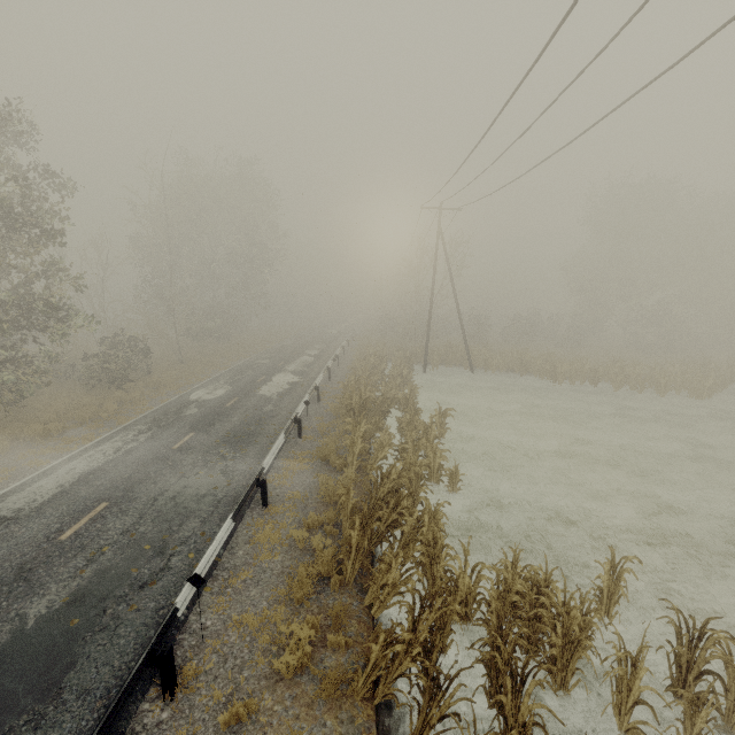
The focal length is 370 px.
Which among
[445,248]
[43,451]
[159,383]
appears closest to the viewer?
[43,451]

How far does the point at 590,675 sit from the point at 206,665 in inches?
263

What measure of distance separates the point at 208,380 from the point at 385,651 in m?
21.9

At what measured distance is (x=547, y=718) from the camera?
19.2ft

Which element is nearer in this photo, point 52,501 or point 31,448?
point 52,501

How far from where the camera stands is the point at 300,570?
742 cm

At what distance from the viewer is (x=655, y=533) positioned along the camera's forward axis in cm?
1045

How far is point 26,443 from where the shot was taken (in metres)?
14.7

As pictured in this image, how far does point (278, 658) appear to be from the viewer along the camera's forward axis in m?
6.24

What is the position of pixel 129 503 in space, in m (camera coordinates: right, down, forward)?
(-6.61, 3.77, 10.19)

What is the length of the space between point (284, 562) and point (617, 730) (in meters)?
6.46

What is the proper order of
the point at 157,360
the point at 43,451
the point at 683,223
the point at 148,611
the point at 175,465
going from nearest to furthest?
the point at 148,611 < the point at 175,465 < the point at 43,451 < the point at 157,360 < the point at 683,223

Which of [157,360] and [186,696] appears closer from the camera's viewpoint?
[186,696]

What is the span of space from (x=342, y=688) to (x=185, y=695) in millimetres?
2411

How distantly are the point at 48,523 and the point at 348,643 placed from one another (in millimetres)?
8310

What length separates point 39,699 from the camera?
5.38 meters

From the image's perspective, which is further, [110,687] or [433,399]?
[433,399]

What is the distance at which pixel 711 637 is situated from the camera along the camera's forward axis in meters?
5.48

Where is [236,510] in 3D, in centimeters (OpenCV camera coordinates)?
(-320, 348, 894)

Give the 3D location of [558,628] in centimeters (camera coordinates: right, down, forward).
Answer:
(309, 422, 593)

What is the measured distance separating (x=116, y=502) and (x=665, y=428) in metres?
23.0
